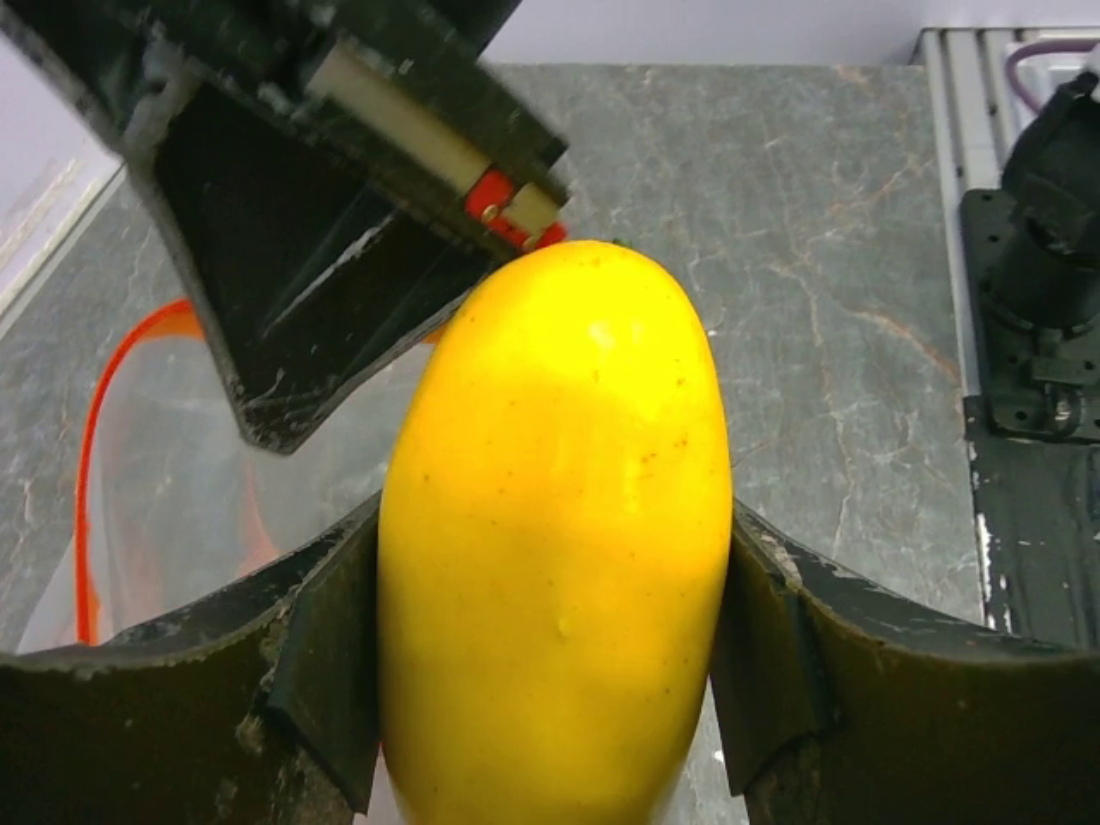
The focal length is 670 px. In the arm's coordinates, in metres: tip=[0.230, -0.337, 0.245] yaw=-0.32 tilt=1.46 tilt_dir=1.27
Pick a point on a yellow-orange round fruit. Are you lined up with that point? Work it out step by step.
Yellow-orange round fruit: pixel (559, 531)
Where the gripper would land, going straight down: (549, 497)
Error right in the picture ≈ 0.010 m
Error up in the picture ≈ -0.029 m
Picture right, in the arm's axes = (cos(yaw), sin(yaw)) = (cos(-0.32), sin(-0.32)) = (0.949, -0.315)
Picture up, in the arm's axes = (-sin(yaw), cos(yaw)) = (0.315, 0.949)
Move = error right × picture right + error up × picture up = 0.010 × (0.949, -0.315) + (-0.029) × (0.315, 0.949) = (0.000, -0.031) m
New position = tip + move = (0.230, -0.337) + (0.000, -0.031) = (0.230, -0.368) m
Distance to move = √(0.000² + (-0.031)²) = 0.031 m
Lined up (within 0.02 m)? 0.031 ≥ 0.02, so no
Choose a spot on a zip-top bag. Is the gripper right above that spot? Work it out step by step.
Zip-top bag: pixel (164, 499)
Where the gripper would land, going straight down: (549, 497)
Error right in the picture ≈ -0.291 m
Error up in the picture ≈ 0.126 m
Picture right, in the arm's axes = (cos(yaw), sin(yaw)) = (cos(-0.32), sin(-0.32)) = (0.949, -0.315)
Picture up, in the arm's axes = (-sin(yaw), cos(yaw)) = (0.315, 0.949)
Move = error right × picture right + error up × picture up = -0.291 × (0.949, -0.315) + 0.126 × (0.315, 0.949) = (-0.236, 0.211) m
New position = tip + move = (0.230, -0.337) + (-0.236, 0.211) = (-0.006, -0.126) m
Distance to move = √((-0.236)² + 0.211²) = 0.317 m
Lined up (within 0.02 m)? 0.317 ≥ 0.02, so no
